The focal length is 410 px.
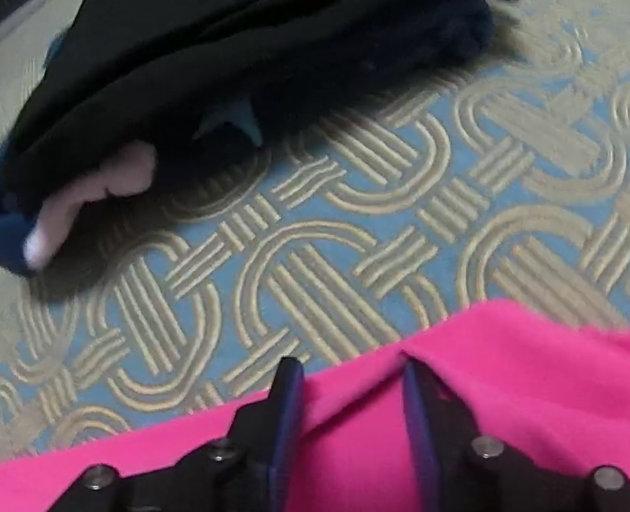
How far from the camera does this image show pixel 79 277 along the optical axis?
19.3 cm

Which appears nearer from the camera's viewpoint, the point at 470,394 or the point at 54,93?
the point at 470,394

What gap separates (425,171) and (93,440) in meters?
0.18

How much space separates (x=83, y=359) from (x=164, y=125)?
0.11 metres

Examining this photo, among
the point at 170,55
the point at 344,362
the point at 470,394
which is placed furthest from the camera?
the point at 170,55

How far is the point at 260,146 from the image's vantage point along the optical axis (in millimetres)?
201

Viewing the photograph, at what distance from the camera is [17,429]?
158mm

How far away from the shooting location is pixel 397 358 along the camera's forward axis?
0.11m

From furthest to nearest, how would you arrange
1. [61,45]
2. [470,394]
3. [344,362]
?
[61,45] > [344,362] > [470,394]

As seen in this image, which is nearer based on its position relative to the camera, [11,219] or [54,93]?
[54,93]

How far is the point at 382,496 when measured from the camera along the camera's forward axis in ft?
0.31

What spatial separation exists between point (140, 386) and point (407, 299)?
11.2 cm

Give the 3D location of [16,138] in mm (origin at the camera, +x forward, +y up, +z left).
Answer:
(138, 50, 129)

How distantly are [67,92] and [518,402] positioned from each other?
19.9 cm

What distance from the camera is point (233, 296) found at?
0.16 meters

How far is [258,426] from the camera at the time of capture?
0.09 meters

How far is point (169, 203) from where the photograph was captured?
199 millimetres

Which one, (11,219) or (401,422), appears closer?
(401,422)

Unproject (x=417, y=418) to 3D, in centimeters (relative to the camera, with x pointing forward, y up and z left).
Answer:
(9.2, -3.9, -2.4)

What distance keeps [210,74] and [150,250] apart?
0.280 ft

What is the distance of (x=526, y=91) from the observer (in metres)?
0.18

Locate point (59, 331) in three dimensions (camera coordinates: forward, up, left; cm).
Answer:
(17.9, -3.7, 13.1)

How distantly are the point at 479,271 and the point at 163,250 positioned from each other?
0.14m
